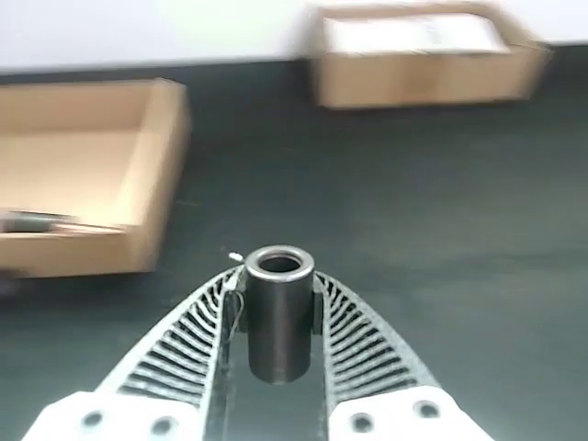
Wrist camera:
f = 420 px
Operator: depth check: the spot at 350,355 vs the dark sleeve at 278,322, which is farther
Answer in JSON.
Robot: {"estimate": "dark sleeve at 278,322"}
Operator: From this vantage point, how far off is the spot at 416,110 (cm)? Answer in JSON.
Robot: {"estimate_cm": 40.5}
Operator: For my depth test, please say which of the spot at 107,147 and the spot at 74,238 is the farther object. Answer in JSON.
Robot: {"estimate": "spot at 107,147"}
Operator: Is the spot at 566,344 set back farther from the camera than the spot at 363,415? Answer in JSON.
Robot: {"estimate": true}
